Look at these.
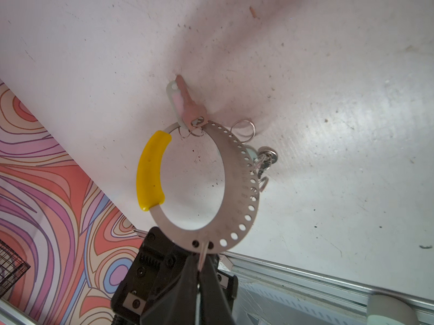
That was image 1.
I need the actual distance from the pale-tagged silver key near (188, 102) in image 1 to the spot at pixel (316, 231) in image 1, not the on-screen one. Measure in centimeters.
19.7 centimetres.
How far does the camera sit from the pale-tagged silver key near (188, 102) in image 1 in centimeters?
19.3 centimetres.
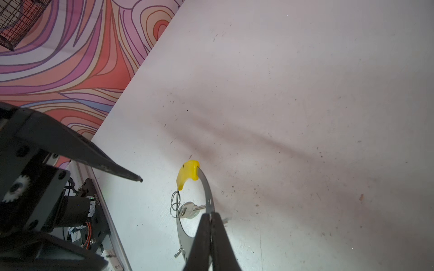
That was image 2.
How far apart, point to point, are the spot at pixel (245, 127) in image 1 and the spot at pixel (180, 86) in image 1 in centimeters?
7.7 centimetres.
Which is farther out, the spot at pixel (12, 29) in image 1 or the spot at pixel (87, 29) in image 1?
The spot at pixel (12, 29) in image 1.
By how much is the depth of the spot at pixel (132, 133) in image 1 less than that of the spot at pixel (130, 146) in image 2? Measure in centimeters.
13.3 centimetres.
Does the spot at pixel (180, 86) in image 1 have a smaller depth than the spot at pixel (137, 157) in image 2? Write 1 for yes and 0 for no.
1
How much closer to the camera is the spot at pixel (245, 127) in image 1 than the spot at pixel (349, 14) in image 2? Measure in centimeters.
7.0 centimetres.
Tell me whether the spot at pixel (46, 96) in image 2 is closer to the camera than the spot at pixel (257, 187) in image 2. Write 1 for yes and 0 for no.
0
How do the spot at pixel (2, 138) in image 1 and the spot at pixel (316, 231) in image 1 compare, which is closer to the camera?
The spot at pixel (316, 231) in image 1.
